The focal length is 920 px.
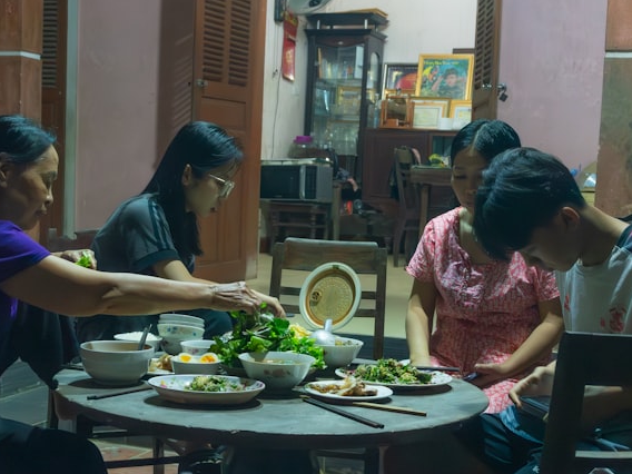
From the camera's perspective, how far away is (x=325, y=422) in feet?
5.47

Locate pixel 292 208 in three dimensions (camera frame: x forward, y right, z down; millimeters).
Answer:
(9224, -240, -281)

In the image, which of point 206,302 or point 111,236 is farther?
point 111,236

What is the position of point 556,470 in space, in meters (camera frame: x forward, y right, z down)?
(1.31, 0.34, 0.33)

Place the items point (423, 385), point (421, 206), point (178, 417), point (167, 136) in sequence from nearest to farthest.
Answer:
point (178, 417), point (423, 385), point (167, 136), point (421, 206)

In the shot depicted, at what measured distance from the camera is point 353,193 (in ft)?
33.2

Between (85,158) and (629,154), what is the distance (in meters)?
4.32

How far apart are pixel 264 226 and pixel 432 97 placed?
8.22 feet

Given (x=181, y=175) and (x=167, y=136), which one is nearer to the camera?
(x=181, y=175)

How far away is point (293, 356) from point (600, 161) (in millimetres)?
2612

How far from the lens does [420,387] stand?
1944 mm

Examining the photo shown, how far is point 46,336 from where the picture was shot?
2182mm

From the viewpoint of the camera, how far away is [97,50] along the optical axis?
276 inches

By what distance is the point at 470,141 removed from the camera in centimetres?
265

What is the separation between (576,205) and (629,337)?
60 centimetres

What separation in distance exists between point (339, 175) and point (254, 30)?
307 cm

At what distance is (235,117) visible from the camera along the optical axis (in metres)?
6.72

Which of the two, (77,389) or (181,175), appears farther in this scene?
(181,175)

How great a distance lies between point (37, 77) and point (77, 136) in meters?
1.83

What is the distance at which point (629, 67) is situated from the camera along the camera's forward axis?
4.12m

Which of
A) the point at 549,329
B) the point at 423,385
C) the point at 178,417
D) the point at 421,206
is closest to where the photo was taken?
the point at 178,417

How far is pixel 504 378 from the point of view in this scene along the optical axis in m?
2.45

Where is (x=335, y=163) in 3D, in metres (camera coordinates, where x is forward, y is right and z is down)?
(10.15, 0.21, -0.81)
